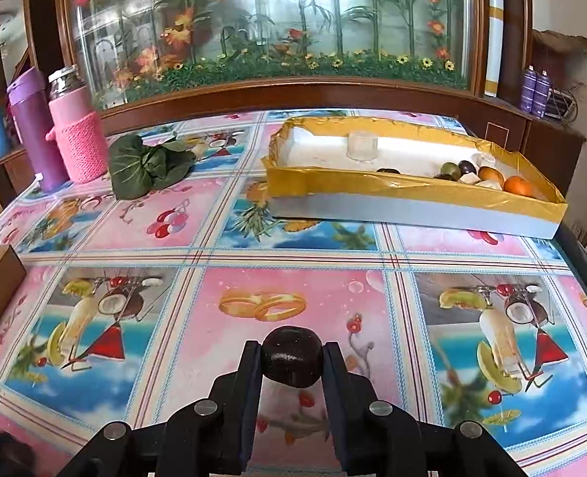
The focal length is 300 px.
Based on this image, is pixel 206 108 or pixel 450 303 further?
pixel 206 108

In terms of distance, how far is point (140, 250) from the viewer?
0.23 m

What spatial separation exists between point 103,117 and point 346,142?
1.29 m

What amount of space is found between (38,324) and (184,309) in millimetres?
137

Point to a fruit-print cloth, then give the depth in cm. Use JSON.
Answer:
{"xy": [283, 247], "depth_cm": 22.6}

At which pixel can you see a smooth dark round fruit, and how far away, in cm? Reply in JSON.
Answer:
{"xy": [292, 362], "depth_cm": 10.9}

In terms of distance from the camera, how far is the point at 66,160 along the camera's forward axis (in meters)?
0.36

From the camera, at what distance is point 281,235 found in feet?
0.78

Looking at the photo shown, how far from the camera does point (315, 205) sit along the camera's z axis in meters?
0.24

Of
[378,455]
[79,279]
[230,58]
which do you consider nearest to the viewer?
[378,455]

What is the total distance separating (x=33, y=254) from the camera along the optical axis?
245 mm

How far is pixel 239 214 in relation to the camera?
0.875 ft

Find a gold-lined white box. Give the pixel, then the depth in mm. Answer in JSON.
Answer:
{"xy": [411, 215], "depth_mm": 234}

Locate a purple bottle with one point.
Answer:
(35, 129)

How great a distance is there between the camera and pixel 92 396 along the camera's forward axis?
12.9 centimetres

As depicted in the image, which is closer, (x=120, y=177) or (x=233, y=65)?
(x=120, y=177)

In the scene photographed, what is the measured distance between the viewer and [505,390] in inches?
4.79

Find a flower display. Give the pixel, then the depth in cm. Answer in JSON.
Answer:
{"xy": [273, 31], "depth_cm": 102.2}

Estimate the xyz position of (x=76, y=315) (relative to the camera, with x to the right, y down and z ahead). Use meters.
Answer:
(-0.164, 0.053, 0.179)

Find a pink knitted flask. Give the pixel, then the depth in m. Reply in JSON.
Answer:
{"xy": [79, 139], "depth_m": 0.341}

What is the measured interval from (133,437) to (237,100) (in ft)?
4.02

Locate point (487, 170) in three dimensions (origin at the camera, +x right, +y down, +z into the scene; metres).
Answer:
(0.217, -0.082, 0.283)

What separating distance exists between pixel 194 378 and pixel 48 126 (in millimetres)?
489
